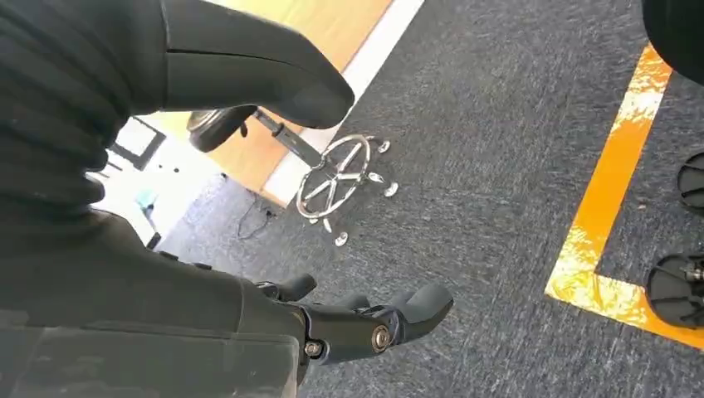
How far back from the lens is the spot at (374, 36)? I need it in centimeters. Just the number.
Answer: 143.3
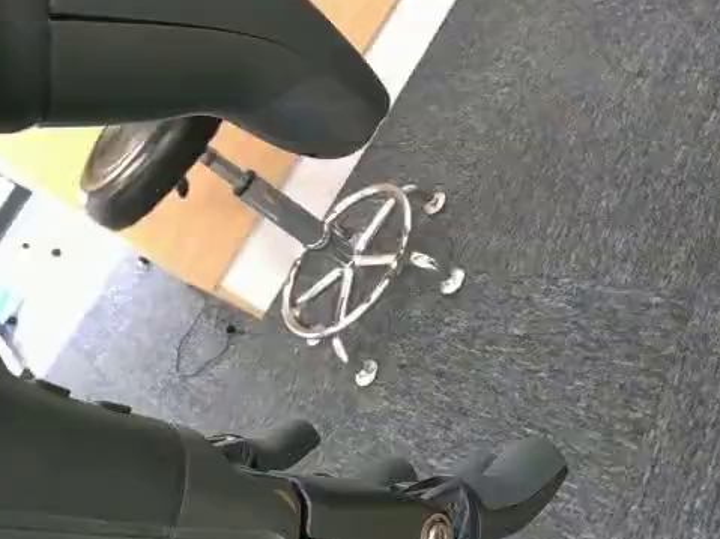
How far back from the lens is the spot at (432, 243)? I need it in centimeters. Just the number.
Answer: 107.3
